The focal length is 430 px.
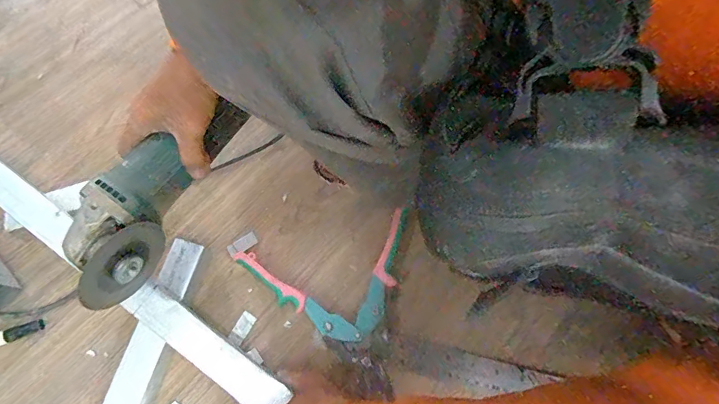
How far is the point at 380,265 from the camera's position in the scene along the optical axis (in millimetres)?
505

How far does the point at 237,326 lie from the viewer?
0.484 m

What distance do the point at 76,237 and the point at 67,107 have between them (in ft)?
1.148

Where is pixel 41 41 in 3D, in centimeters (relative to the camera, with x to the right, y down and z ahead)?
(-51.0, -25.9, 64.2)

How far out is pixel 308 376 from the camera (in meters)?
0.422

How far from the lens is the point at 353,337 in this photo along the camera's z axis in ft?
1.539

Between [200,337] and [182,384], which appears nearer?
[200,337]

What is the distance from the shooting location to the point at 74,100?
23.67 inches

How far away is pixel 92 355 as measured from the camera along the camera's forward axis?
1.534 feet

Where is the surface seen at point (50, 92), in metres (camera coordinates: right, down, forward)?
(-0.466, -0.165, 0.605)

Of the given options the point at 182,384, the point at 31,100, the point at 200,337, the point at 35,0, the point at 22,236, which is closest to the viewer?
the point at 200,337

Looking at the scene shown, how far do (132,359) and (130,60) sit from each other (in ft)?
1.480

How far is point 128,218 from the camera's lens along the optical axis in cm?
36.8

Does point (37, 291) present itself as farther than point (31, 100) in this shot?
No

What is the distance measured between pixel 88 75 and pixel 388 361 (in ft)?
1.940

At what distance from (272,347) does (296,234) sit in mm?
136

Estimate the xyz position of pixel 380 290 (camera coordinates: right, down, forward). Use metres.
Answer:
(0.021, 0.100, 0.497)

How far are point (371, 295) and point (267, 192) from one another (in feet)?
0.618

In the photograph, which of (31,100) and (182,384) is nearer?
(182,384)

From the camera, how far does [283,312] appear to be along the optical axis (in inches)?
19.84

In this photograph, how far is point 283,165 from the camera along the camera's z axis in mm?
567

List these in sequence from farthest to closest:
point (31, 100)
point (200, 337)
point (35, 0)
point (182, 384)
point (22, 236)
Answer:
point (35, 0)
point (31, 100)
point (22, 236)
point (182, 384)
point (200, 337)

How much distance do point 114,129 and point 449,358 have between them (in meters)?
0.536
